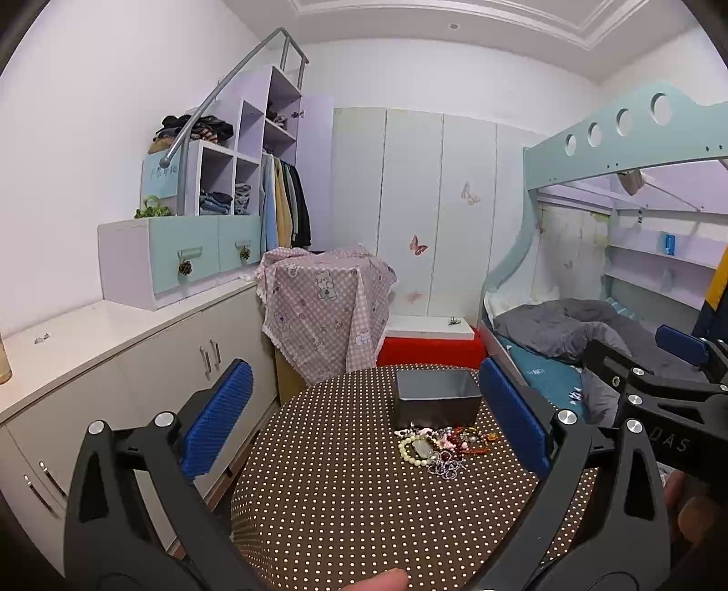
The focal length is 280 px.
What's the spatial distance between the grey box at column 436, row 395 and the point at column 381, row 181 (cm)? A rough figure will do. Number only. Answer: 163
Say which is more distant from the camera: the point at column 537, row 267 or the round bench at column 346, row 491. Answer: point at column 537, row 267
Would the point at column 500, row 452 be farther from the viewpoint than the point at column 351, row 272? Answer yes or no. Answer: No.
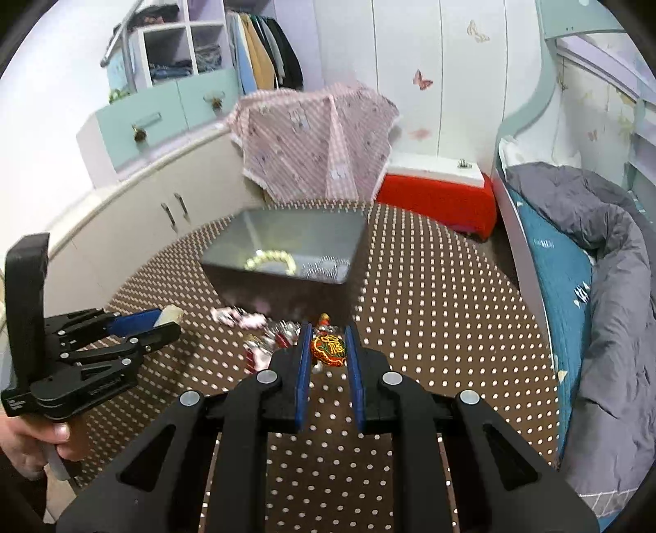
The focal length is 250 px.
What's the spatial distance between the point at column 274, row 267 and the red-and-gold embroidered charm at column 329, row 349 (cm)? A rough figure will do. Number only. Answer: 9
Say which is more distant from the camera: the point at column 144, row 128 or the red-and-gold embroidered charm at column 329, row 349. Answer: point at column 144, row 128
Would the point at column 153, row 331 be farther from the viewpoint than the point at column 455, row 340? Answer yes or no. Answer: No.
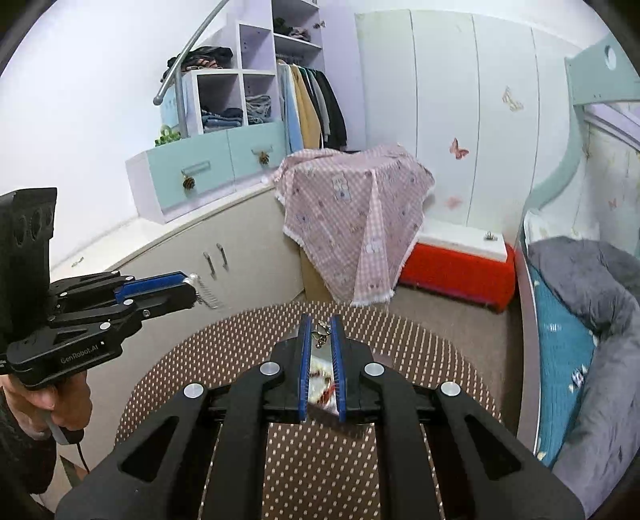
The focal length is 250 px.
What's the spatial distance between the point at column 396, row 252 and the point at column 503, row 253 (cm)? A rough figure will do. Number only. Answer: 64
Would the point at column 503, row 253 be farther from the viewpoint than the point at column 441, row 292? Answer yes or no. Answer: No.
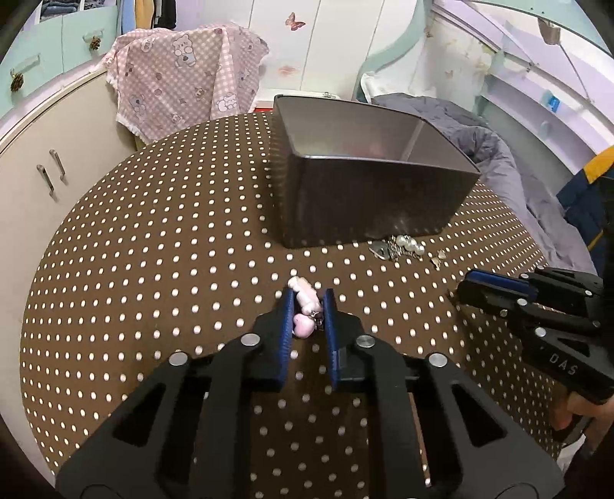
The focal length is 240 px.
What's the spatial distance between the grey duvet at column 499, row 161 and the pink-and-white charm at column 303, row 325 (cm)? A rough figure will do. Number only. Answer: 100
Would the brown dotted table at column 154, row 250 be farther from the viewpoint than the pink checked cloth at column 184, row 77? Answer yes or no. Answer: No.
